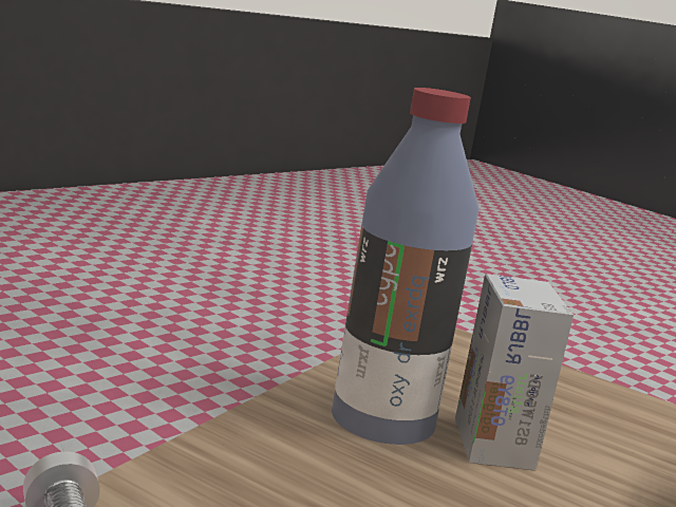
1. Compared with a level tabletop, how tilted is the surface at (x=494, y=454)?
~90 degrees
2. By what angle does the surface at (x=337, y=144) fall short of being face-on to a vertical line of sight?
~90 degrees
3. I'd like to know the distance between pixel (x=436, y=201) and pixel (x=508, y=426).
~0.129 m
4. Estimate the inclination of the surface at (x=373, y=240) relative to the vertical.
~0 degrees
